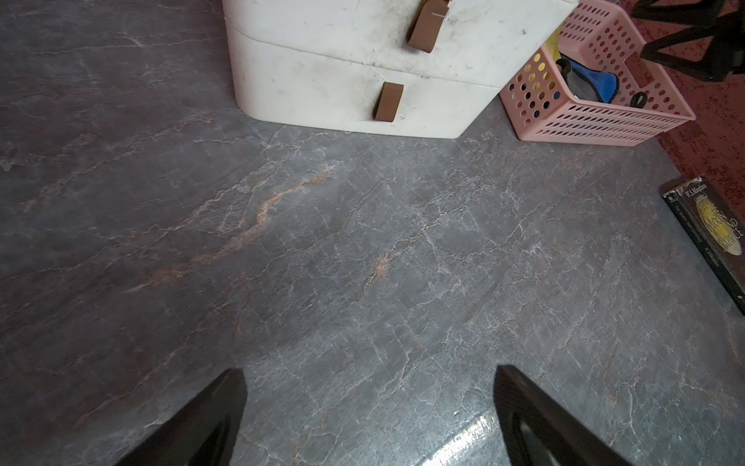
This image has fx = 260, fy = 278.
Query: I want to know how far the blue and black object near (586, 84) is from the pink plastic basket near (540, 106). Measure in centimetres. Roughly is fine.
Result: Just about 20cm.
